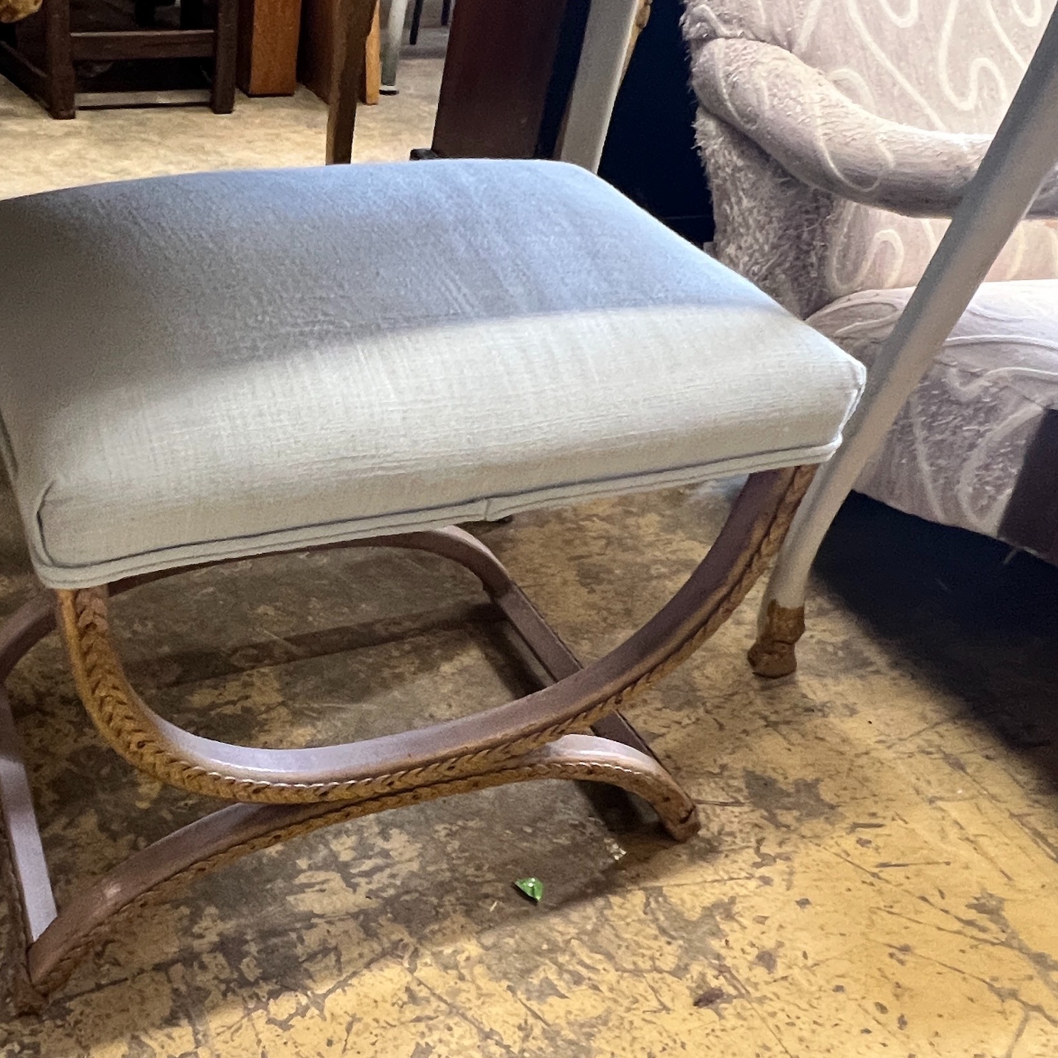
The camera's distance to the gilt x-frame stool base at pixel [348, 773] is greater than its distance to the spot at pixel [296, 405] by seventeen centimetres.
The upholstered seat cushion at pixel [359, 357] sits seventy-five centimetres from the camera.
The range from the camera to the spot at pixel [208, 651] is one hundred eighteen centimetres.
